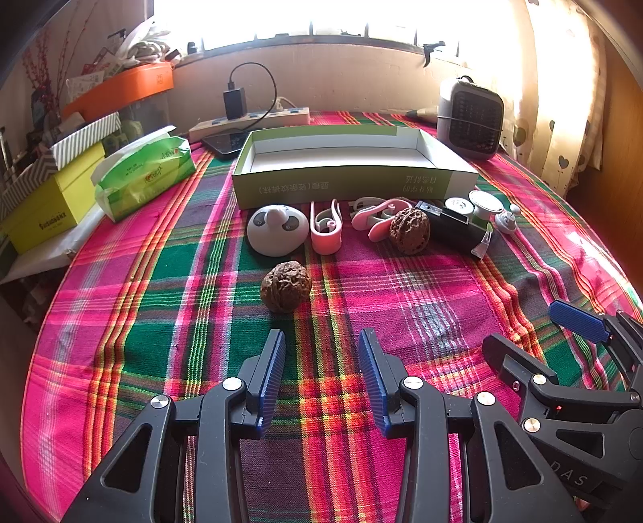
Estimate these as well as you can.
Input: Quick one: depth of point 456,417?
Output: approx. 61 millimeters
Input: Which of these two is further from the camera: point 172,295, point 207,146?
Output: point 207,146
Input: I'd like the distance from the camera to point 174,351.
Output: approx. 121 millimeters
